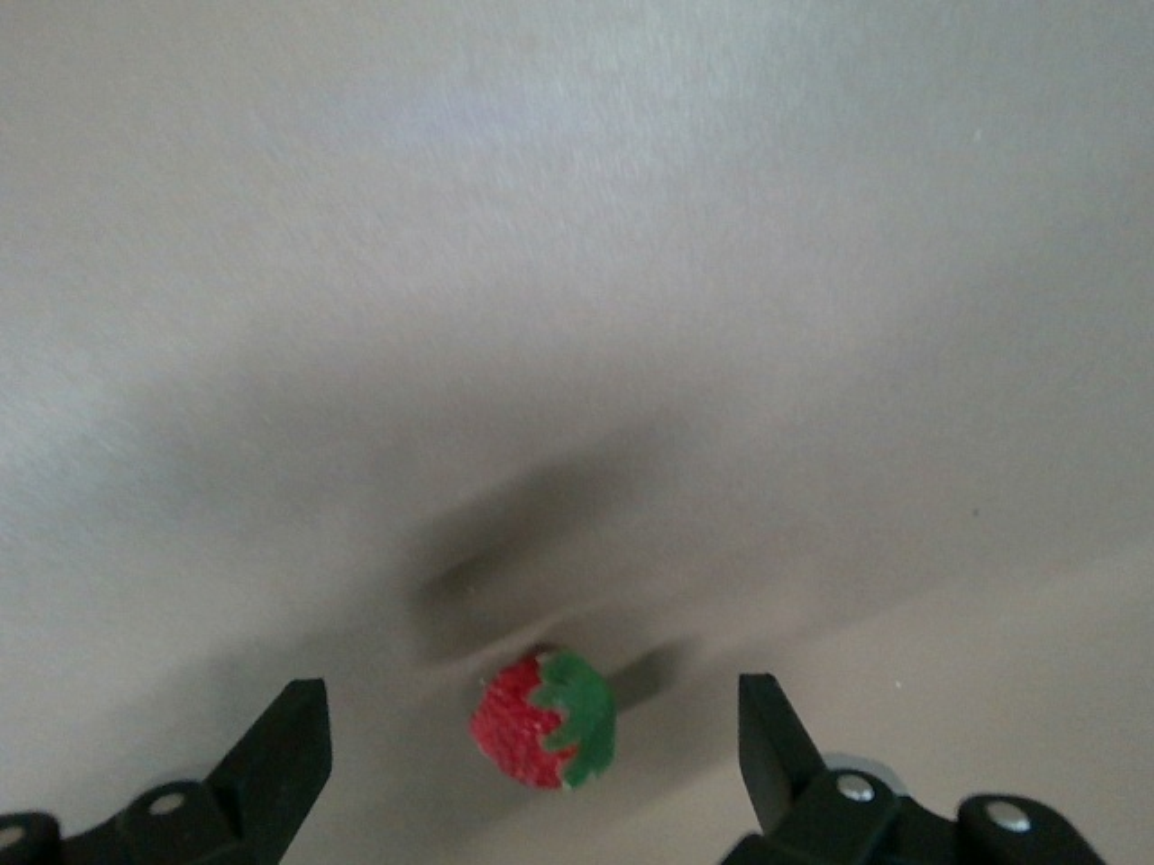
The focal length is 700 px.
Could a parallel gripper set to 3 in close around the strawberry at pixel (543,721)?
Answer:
Yes.
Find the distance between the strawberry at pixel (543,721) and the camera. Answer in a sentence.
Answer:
The strawberry at pixel (543,721) lies at roughly 6.5 in from the camera.
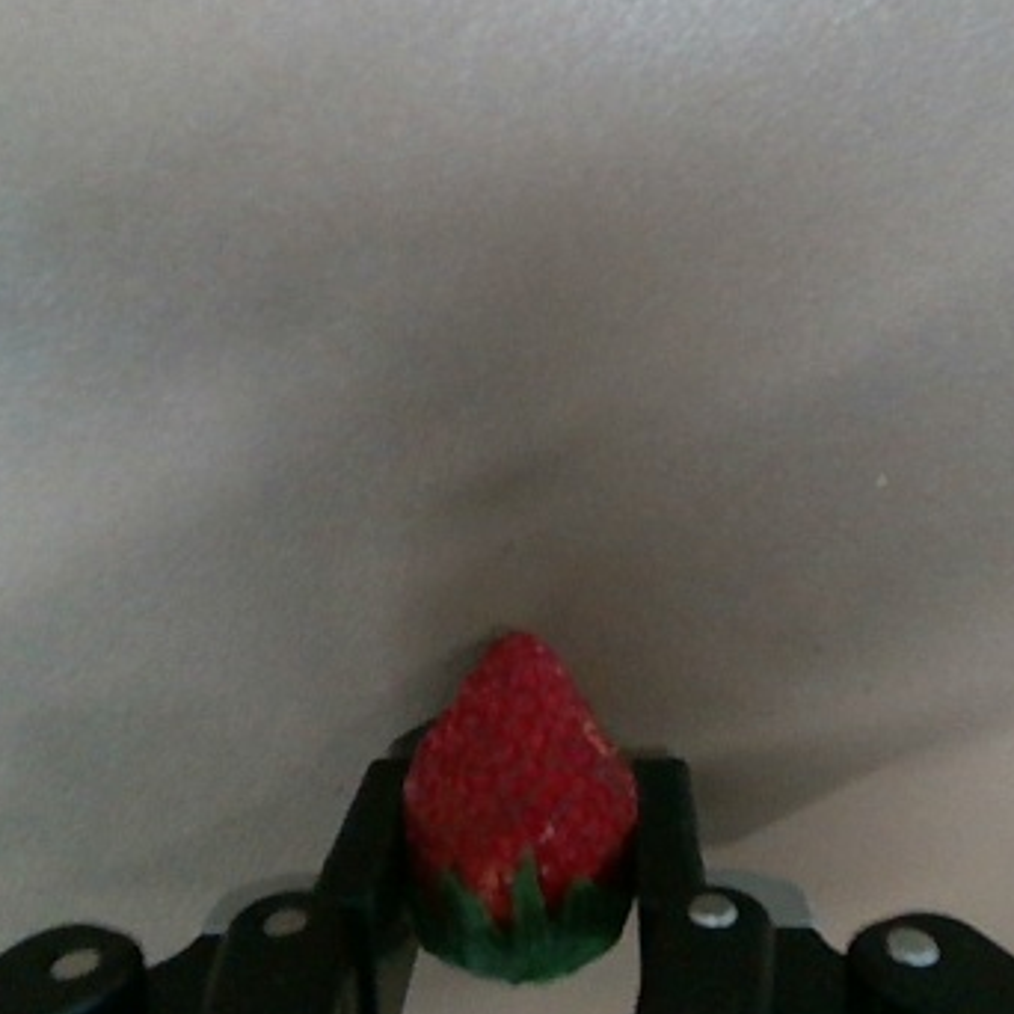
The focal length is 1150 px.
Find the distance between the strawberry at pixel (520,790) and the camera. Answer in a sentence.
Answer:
The strawberry at pixel (520,790) lies at roughly 5.3 in from the camera.
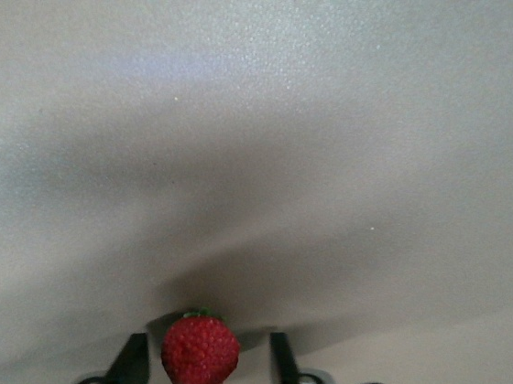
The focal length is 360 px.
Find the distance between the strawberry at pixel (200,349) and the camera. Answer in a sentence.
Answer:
The strawberry at pixel (200,349) lies at roughly 5.5 in from the camera.
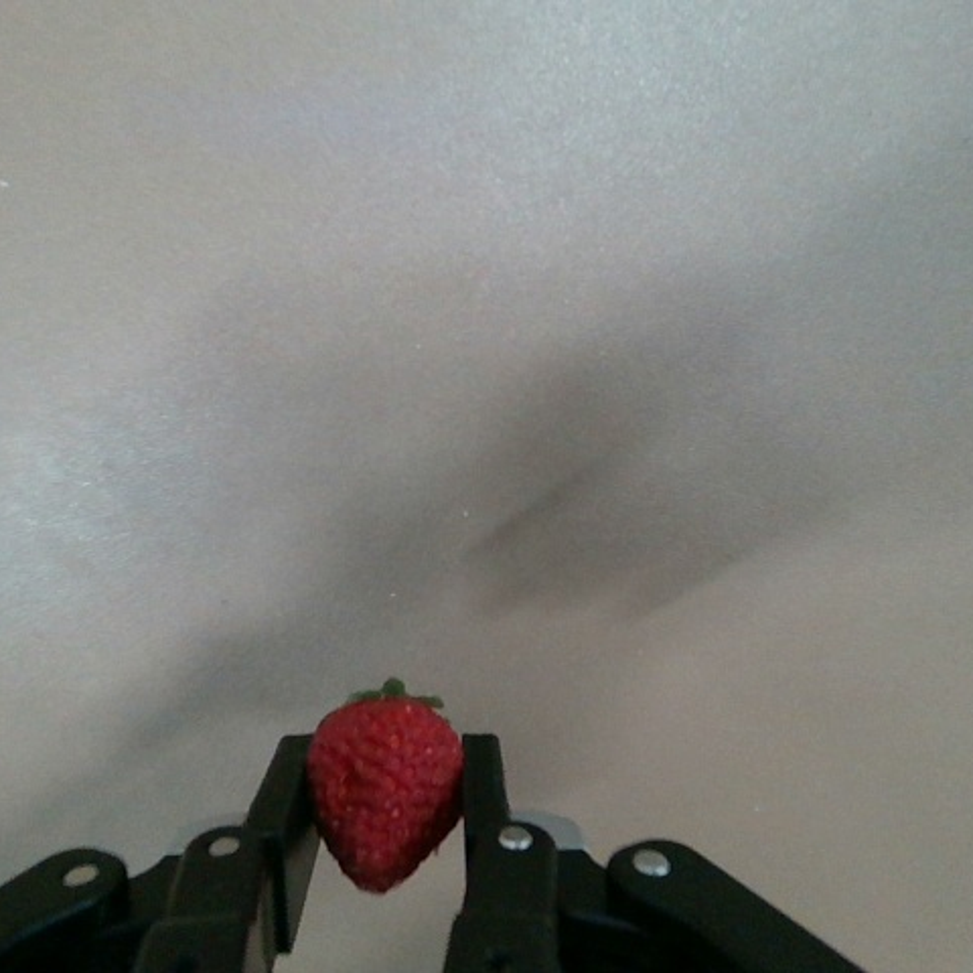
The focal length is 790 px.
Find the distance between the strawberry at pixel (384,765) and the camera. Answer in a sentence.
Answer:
The strawberry at pixel (384,765) lies at roughly 5.5 in from the camera.
